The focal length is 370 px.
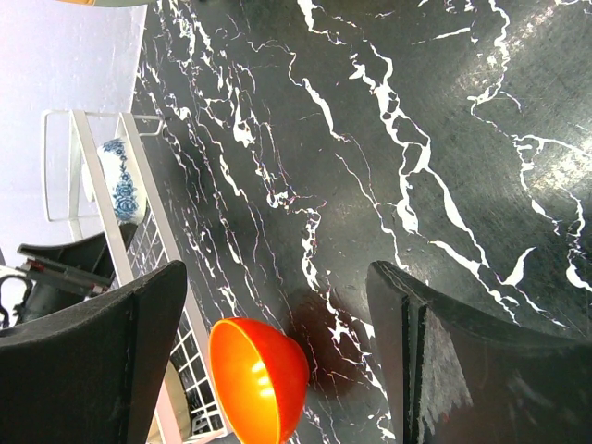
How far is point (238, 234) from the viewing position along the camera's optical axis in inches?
14.88

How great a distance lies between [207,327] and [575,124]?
0.45 m

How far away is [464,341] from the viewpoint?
2.78 inches

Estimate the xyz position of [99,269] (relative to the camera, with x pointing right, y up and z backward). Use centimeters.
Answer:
(-23.0, -5.1, -42.1)

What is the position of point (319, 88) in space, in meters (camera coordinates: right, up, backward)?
(0.016, 0.096, -0.254)

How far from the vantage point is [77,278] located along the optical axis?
0.40m

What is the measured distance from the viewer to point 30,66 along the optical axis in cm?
49.9

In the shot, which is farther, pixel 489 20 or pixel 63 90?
pixel 63 90

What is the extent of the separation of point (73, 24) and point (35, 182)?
337mm

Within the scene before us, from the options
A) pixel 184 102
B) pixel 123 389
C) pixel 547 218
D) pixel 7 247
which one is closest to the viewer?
pixel 123 389

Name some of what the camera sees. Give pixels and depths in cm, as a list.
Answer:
- rack (169,239): 40.2 cm

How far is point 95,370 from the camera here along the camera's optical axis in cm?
7.9

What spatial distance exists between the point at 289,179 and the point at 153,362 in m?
0.20

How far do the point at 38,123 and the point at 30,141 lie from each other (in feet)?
0.14

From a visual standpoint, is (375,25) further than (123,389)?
Yes

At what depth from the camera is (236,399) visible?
334 millimetres

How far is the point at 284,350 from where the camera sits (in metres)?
0.28

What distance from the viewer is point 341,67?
0.23 metres
